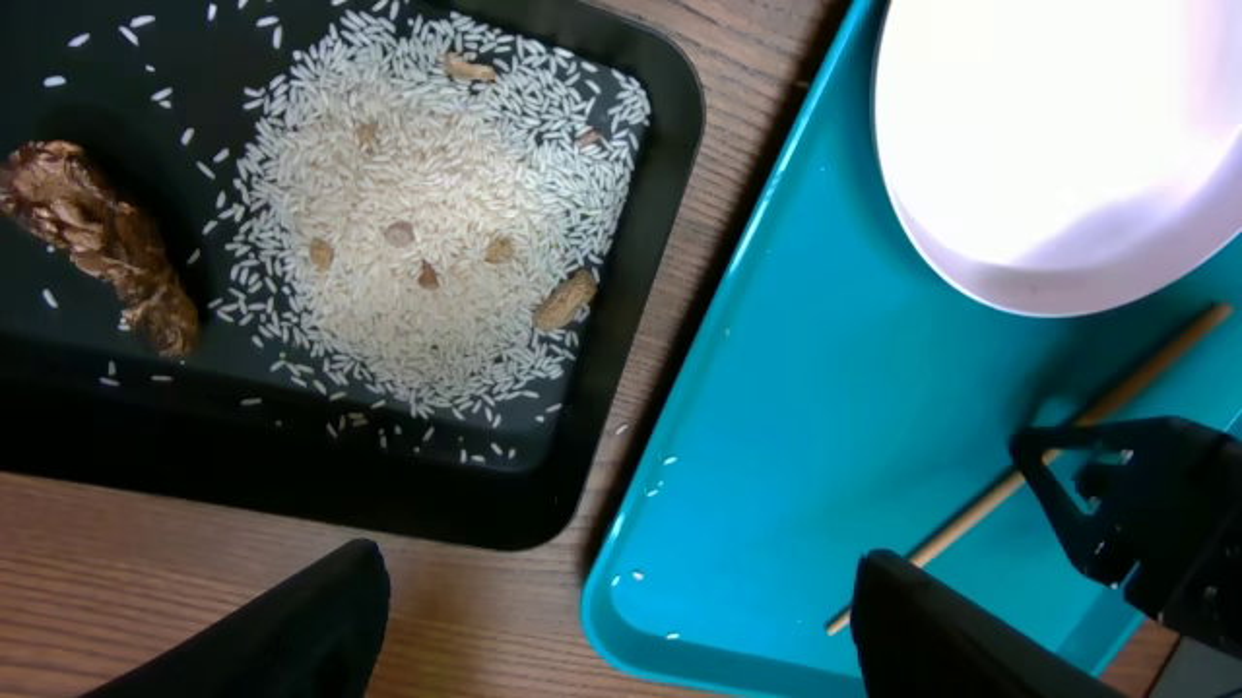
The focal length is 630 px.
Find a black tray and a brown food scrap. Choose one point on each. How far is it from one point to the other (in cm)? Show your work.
Black tray: at (144, 437), depth ≈ 23.3 cm
Brown food scrap: at (63, 202), depth ≈ 18.9 cm
Offset in the image plane ≈ 7.8 cm
Depth offset = 23.3 - 18.9 = 4.4 cm
Distance = √(offset in the image plane² + depth offset²) = √(7.8² + 4.4²) = 9.0 cm
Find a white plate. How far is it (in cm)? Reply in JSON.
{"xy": [1058, 103], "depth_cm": 24.2}
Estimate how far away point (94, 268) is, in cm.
19.4
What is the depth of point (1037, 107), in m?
0.241
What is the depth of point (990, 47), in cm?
23.0
